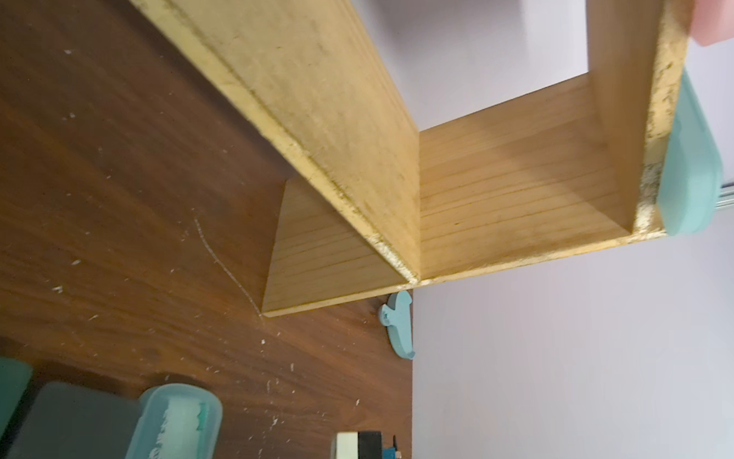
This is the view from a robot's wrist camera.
camera range to the spot at (640,104) (cm):
20.3
the spot at (84,143) distance from lens (cm):
36.8
the spot at (220,354) to the spot at (84,143) dist (cm):
21.7
estimated depth of the spot at (59,149) (cm):
35.1
